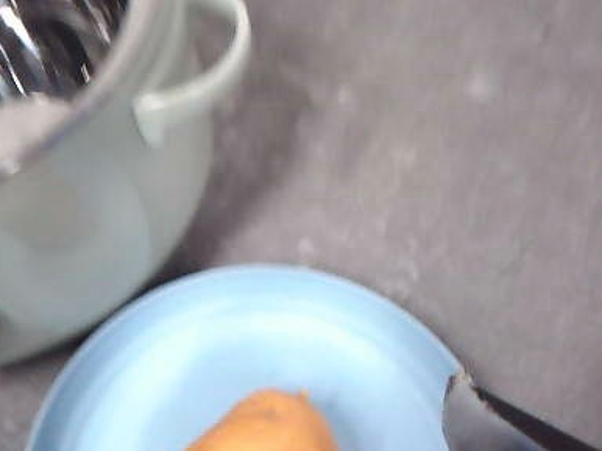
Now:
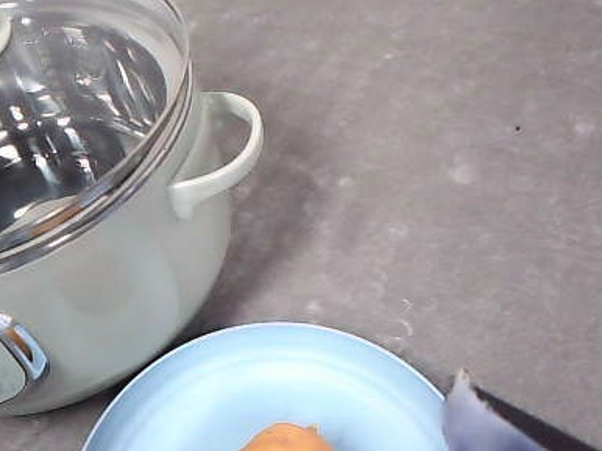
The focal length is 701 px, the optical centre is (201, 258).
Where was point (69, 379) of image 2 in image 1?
[23, 333]
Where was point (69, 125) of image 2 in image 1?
[17, 19]
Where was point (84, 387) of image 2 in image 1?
[42, 340]
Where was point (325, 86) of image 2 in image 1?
out of view
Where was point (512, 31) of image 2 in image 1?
out of view
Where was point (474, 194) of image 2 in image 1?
[494, 111]
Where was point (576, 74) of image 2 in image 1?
out of view
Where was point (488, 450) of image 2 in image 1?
on the gripper
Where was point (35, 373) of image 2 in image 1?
out of view
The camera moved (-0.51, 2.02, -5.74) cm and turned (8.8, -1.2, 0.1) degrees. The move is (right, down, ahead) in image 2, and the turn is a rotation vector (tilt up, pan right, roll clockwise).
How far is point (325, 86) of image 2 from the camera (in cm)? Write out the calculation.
Same point in image 1: out of view, so can't triangulate
Depth by eye ≈ 54.8 cm
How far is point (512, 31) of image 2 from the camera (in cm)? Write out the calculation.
Same point in image 1: out of view, so can't triangulate
Depth by eye ≈ 54.6 cm
